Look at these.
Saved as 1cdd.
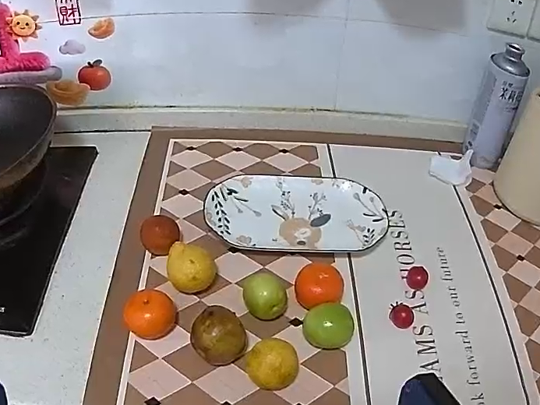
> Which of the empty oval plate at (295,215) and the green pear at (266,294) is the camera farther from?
empty oval plate
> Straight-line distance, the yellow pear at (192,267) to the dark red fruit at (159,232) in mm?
82
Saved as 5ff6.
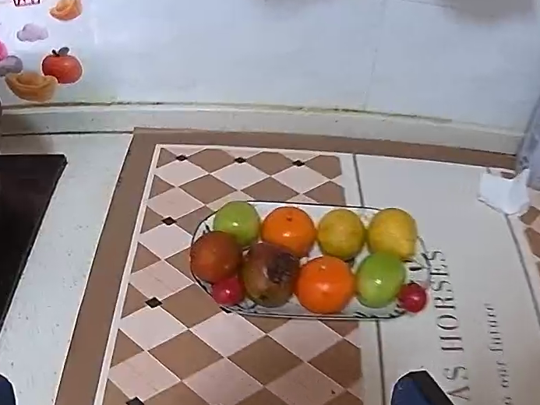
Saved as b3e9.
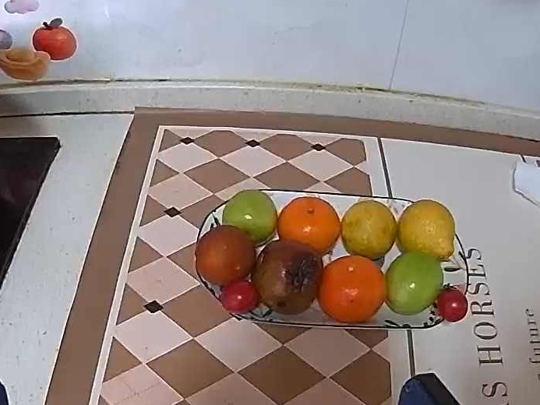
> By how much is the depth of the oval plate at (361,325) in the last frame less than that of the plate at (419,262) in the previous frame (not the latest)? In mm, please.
100
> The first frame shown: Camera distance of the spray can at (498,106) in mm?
696
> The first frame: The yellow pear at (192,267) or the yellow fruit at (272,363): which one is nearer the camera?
yellow fruit
